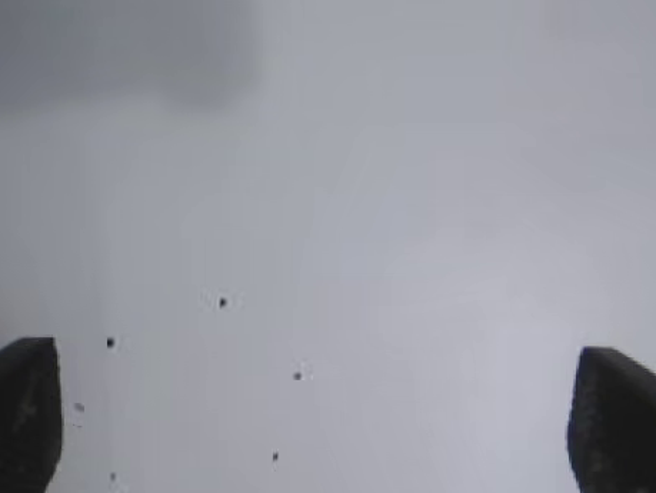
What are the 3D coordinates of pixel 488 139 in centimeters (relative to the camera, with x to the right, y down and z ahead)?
(6.2, -4.1, 27.7)

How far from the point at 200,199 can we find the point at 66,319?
0.069 m

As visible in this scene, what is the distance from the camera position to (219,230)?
276 mm

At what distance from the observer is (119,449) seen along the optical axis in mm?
289

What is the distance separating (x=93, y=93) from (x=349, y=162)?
9.9 cm

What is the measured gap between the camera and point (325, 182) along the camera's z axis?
275 millimetres

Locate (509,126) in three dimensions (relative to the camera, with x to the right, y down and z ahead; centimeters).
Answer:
(7.0, -4.6, 27.7)

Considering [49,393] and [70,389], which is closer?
[49,393]

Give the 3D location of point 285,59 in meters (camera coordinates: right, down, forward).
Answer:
(-0.016, -0.070, 0.266)

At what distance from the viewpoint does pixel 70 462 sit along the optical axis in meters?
0.289

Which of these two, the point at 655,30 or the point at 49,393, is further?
the point at 655,30

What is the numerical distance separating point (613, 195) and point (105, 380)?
0.212 metres

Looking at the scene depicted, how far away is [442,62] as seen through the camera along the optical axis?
0.270 m

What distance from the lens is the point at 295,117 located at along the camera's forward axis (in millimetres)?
270

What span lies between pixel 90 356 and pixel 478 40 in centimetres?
19.2

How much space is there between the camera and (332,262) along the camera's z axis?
28.1 centimetres

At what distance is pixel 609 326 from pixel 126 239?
0.638 ft

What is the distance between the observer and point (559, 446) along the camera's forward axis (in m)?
0.303

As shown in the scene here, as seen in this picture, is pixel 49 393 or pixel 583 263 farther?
pixel 583 263

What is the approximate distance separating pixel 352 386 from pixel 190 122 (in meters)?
0.121

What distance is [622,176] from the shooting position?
0.937 feet
